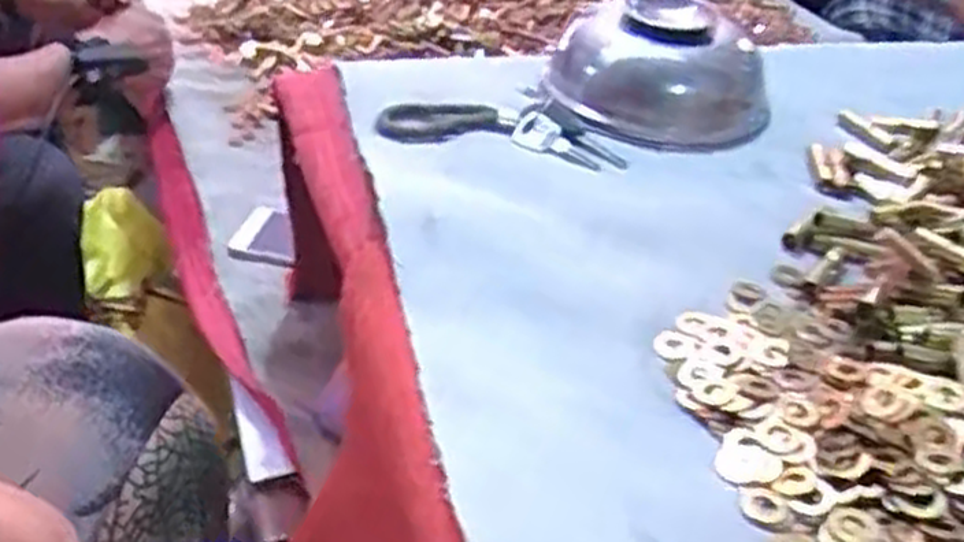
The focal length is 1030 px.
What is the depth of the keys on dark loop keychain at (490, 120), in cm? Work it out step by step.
Endpoints: (375, 123), (625, 161)
Real size ≈ 14.3 cm
Size in the image = sqrt((625 - 375)^2 + (161 - 123)^2) = 253 px
Depth = focal length * real size / size in the image = 1030 * 14.3 / 253 = 58.2 cm
